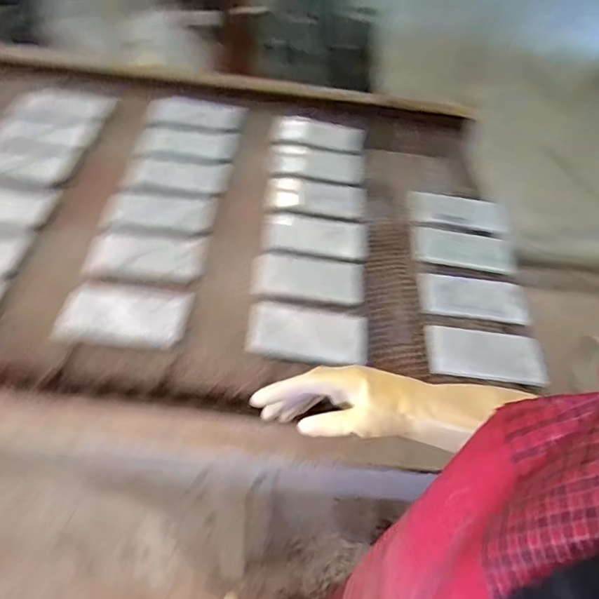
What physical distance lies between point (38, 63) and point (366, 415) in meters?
2.135

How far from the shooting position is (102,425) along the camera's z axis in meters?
0.584

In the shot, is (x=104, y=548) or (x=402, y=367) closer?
(x=402, y=367)

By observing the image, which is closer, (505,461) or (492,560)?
(492,560)

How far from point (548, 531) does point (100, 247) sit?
741 mm

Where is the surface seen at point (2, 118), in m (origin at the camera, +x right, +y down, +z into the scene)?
(-0.626, -0.381, 1.019)

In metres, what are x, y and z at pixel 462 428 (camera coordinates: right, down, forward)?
(0.155, 0.123, 0.461)

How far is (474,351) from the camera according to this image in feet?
2.484

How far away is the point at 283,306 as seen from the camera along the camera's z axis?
73.5cm

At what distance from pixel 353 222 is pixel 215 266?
1.002ft

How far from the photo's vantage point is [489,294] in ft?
2.884

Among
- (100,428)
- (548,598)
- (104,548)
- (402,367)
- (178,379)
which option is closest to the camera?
(548,598)

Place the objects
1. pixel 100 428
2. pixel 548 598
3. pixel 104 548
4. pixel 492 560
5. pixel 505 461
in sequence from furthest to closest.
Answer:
1. pixel 104 548
2. pixel 100 428
3. pixel 505 461
4. pixel 492 560
5. pixel 548 598

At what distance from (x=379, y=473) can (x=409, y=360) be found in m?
0.186

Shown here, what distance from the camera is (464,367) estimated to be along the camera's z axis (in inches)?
28.82

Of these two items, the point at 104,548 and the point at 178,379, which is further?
the point at 104,548

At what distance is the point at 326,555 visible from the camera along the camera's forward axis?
126.1 cm

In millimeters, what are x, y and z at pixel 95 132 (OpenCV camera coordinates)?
(-430, -353, 1020)

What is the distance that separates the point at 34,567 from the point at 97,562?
14.4 centimetres

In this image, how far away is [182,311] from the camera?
0.704m

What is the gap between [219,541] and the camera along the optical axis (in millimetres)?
1227

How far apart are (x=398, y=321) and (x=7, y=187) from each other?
73.2 centimetres

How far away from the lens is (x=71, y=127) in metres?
1.028
